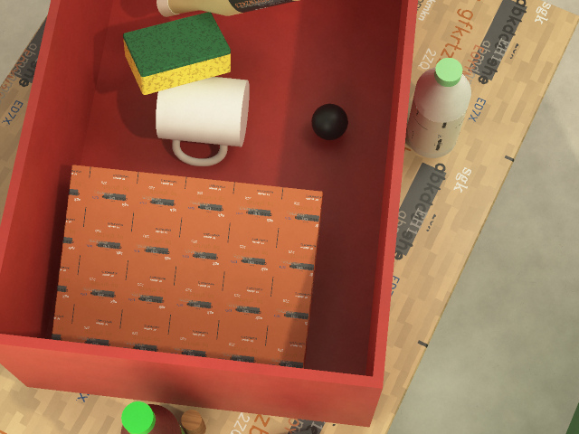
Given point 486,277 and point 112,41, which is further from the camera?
point 486,277

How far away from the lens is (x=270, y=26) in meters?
1.44

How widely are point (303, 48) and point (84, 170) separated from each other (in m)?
0.35

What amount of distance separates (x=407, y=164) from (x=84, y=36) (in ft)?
1.40

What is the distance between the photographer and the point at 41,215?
1.23 meters

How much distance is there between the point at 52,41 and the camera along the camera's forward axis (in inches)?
47.01

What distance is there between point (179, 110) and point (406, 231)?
12.26 inches

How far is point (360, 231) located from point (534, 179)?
95.2 centimetres

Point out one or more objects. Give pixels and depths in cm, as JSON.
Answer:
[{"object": "mug", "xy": [204, 116], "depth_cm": 129.7}, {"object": "box", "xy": [188, 266], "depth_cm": 124.0}]

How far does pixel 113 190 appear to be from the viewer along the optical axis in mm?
1249

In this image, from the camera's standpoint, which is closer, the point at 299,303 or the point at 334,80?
the point at 299,303

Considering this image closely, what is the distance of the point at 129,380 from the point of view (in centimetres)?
116.9

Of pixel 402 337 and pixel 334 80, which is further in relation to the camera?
pixel 334 80

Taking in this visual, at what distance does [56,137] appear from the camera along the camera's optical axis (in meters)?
1.25

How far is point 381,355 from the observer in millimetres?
1067

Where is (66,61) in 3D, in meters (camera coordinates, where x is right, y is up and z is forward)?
(-0.255, 0.178, 1.261)

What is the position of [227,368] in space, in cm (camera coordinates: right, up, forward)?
(-6.0, -14.6, 106.4)

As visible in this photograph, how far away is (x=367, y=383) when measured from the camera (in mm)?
1058
